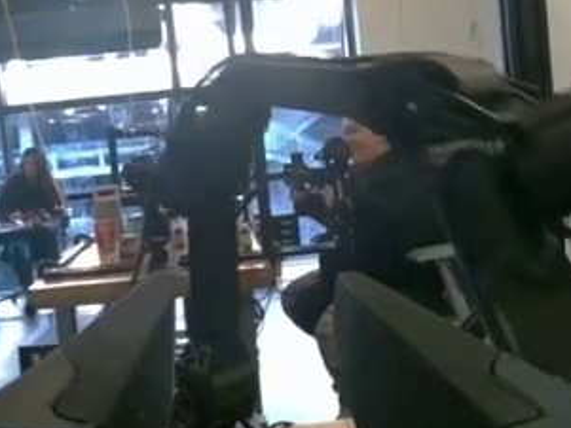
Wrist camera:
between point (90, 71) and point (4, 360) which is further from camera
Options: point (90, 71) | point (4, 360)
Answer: point (90, 71)
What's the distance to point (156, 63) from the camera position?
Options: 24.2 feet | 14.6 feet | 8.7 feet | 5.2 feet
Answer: 14.6 feet
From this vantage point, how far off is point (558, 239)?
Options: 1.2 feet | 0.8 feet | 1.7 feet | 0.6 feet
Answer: 1.2 feet
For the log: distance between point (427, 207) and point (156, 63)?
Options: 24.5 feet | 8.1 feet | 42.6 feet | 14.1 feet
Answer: 14.1 feet
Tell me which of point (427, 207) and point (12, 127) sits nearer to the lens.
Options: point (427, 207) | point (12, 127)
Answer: point (427, 207)
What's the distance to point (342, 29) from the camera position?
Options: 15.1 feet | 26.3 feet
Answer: 15.1 feet
